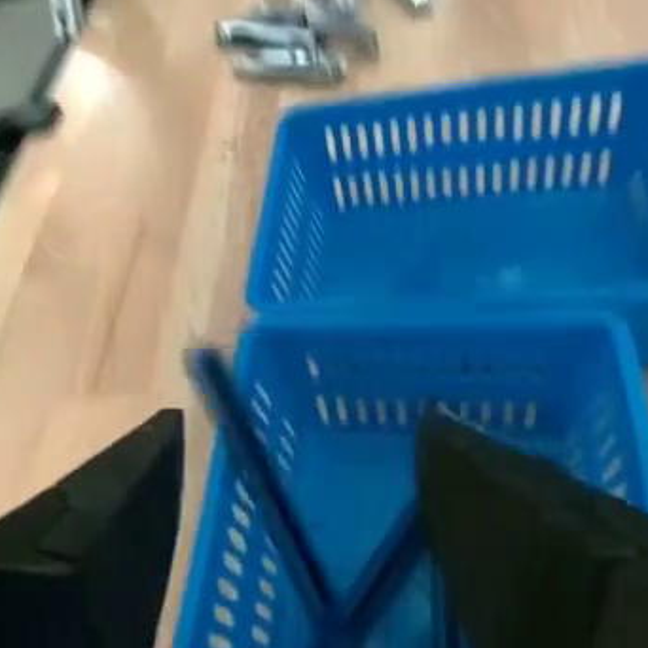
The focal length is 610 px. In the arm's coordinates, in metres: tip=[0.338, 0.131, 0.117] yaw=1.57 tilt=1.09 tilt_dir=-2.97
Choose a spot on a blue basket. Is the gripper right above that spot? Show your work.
Blue basket: pixel (539, 190)
Going straight down, the gripper lands at: (380, 605)
Error right in the image: about 0.094 m
Error up in the image: about 0.163 m
Image right, in the arm's axes = (cos(yaw), sin(yaw)) = (cos(1.57), sin(1.57)) = (0.001, 1.000)
Image up, in the arm's axes = (-sin(yaw), cos(yaw)) = (-1.000, 0.001)
Move = error right * image right + error up * image up = 0.094 * (0.001, 1.000) + 0.163 * (-1.000, 0.001) = (-0.163, 0.094) m
New position = tip + move = (0.338, 0.131) + (-0.163, 0.094) = (0.175, 0.225) m
Distance to move = sqrt((-0.163)^2 + 0.094^2) = 0.188 m
Lined up (within 0.02 m)? 0.188 >= 0.02, so no
